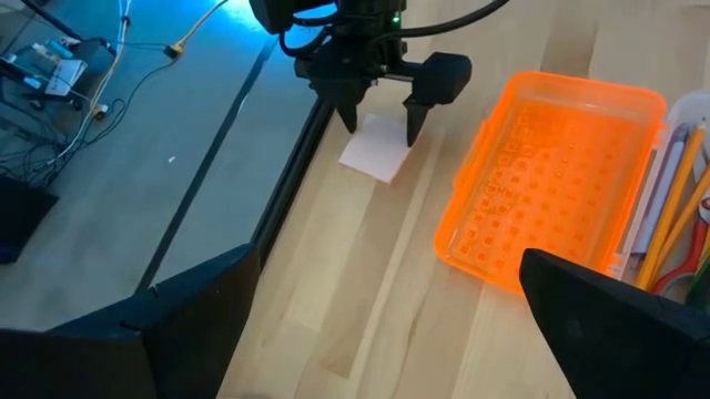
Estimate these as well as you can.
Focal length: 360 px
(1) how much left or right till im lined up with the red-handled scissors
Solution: Right 0.239 meters.
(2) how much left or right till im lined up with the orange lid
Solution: Right 0.175 meters.
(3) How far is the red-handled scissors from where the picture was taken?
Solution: Approx. 0.272 meters.
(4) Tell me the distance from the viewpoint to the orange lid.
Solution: Approx. 0.345 meters.
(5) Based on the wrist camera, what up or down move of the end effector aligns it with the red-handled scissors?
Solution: Down 0.087 meters.
